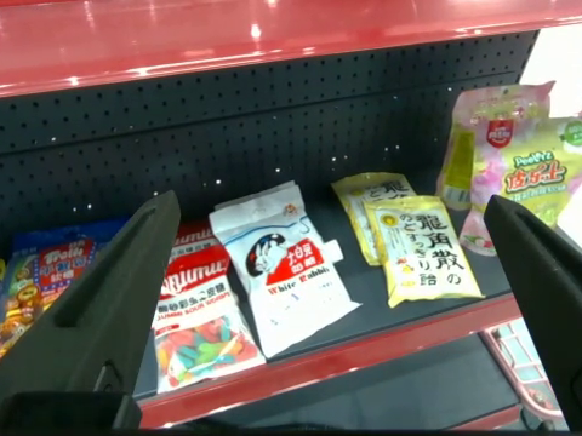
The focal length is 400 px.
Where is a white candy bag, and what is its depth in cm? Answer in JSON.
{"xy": [263, 229], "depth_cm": 57.1}
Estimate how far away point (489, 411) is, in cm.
85.2
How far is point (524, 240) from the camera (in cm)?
11.0
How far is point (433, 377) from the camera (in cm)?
89.1
